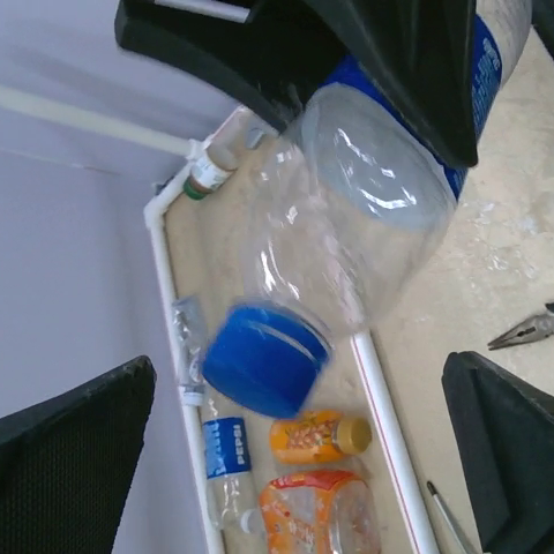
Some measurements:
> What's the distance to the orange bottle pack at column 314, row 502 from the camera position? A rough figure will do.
~544 millimetres
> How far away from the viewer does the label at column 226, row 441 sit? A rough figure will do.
~690 millimetres
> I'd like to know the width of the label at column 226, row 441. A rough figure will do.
~57 millimetres
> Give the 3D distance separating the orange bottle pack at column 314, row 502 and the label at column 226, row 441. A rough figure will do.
~194 millimetres
